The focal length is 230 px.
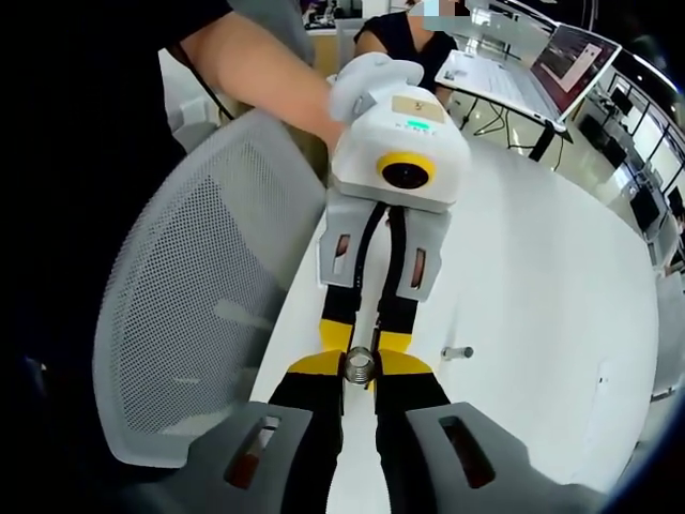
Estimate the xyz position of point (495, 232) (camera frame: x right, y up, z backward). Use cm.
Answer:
(21.9, 2.8, -30.1)

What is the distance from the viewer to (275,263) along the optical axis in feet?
0.900

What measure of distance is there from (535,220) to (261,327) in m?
0.479

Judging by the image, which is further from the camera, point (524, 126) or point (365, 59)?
point (524, 126)

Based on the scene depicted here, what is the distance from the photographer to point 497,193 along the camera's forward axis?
0.338 meters

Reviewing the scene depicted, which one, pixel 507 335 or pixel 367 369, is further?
pixel 507 335

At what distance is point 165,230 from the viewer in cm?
16.1

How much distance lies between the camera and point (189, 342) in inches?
7.25

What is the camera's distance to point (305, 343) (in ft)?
0.785

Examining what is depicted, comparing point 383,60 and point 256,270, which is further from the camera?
point 256,270

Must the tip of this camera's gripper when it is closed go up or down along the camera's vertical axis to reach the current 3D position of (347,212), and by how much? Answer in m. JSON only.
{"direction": "up", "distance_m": 0.086}

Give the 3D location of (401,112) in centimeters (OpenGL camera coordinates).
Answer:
(2.1, 5.9, -8.2)

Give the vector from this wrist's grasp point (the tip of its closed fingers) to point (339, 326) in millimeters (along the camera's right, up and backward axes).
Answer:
(-12, 16, -8)

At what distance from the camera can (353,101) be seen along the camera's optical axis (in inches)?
3.78

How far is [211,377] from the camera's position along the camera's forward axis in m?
0.197

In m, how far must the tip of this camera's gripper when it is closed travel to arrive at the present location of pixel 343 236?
0.074

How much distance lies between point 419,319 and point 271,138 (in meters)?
0.273

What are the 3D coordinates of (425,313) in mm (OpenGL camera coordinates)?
(86, -74, -252)

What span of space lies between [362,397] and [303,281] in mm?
156

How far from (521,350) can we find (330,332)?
0.878 feet

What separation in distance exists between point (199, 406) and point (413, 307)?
26.1cm

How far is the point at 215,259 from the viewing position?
0.208 metres

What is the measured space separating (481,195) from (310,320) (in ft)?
1.084

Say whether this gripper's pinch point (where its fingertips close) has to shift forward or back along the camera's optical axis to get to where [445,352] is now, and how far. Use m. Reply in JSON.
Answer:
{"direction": "forward", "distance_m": 0.097}

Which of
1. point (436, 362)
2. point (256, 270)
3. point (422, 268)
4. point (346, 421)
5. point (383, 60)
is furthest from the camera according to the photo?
point (256, 270)

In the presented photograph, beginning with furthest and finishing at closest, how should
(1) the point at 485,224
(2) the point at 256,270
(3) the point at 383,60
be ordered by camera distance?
(1) the point at 485,224 > (2) the point at 256,270 > (3) the point at 383,60

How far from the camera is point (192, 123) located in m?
1.301
